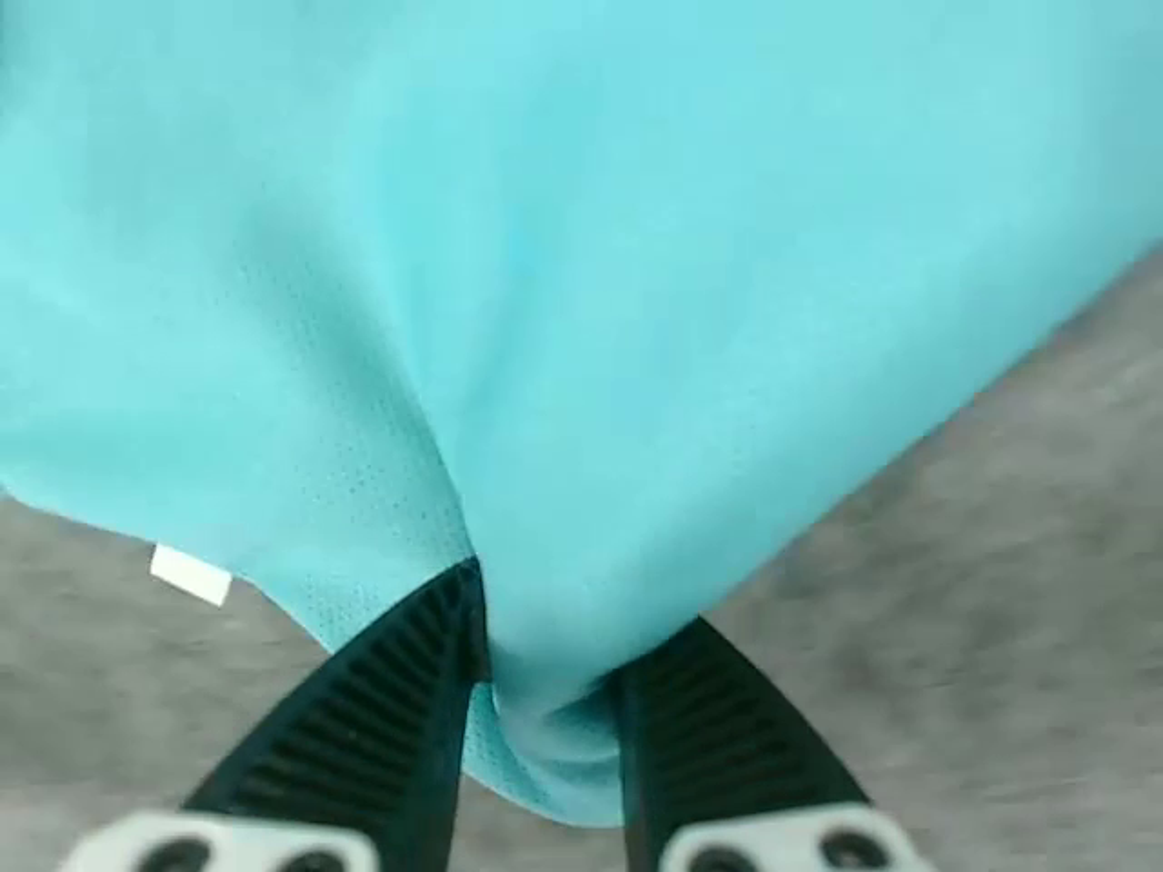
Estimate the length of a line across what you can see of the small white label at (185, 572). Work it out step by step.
True span ~ 1.8 cm
Edges: (151, 557), (228, 592)
Span in pixels = sqrt((228 - 151)**2 + (592 - 557)**2) = 85 px
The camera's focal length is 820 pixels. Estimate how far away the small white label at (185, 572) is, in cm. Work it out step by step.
Depth = focal length * true span / span in pixels = 820 * 1.8 / 85 = 17.4 cm
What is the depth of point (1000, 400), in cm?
13.6
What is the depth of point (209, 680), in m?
0.191
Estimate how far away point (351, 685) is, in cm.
9.6
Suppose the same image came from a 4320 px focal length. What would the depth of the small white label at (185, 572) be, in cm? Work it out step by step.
Depth = focal length * true span / span in pixels = 4320 * 1.8 / 85 = 91.5 cm
